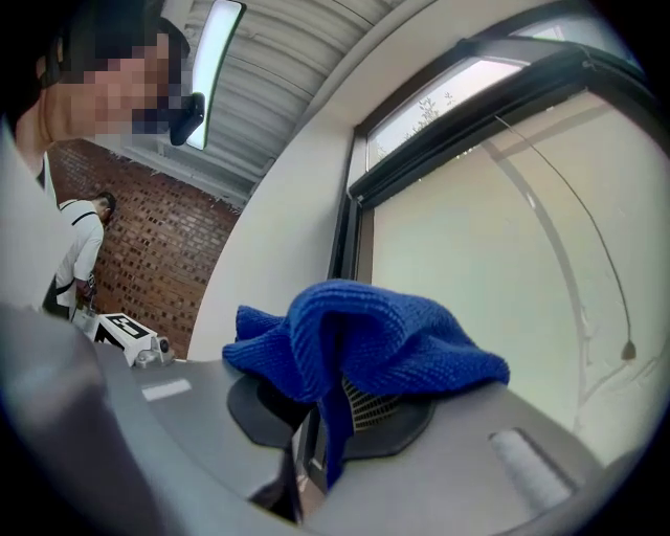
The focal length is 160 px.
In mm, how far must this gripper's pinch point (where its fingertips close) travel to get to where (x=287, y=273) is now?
306

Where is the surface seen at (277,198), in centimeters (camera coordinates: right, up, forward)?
(-16.4, 19.3, 43.1)

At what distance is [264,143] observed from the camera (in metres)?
1.357

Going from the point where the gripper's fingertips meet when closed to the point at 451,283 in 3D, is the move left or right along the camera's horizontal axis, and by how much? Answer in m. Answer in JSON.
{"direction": "right", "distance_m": 0.227}

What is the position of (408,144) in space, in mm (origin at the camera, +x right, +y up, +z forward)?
(196, 312, 334)

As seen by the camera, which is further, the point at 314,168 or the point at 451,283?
the point at 314,168

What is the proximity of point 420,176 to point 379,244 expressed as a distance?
0.235 meters

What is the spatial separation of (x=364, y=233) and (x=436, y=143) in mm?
307

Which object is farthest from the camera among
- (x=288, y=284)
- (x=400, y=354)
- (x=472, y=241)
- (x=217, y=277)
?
(x=288, y=284)

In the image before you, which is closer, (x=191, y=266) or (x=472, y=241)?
(x=472, y=241)

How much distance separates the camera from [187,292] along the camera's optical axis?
3.835 feet

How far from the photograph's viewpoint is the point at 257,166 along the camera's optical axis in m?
1.414

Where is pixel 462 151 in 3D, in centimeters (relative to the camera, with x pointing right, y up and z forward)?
(32.0, 28.2, 27.9)

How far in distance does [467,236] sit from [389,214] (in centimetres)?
25.5

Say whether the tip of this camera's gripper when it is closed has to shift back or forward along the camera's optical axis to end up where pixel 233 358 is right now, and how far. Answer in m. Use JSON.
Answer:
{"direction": "back", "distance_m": 0.040}

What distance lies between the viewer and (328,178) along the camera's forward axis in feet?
1.945

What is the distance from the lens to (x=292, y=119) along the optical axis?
1130mm

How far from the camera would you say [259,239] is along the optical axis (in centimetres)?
36.7

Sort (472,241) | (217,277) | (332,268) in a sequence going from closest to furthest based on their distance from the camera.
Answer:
(472,241)
(217,277)
(332,268)

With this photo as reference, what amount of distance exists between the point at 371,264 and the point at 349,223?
5.73 inches

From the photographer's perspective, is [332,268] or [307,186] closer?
[332,268]

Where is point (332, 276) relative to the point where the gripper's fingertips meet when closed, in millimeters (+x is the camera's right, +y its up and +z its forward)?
(3, 18, 325)

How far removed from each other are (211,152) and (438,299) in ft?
6.799

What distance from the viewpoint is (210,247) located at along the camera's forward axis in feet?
4.585

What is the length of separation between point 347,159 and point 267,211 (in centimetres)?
57.3

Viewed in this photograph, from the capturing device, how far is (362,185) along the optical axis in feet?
1.558

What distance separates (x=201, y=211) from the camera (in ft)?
4.584
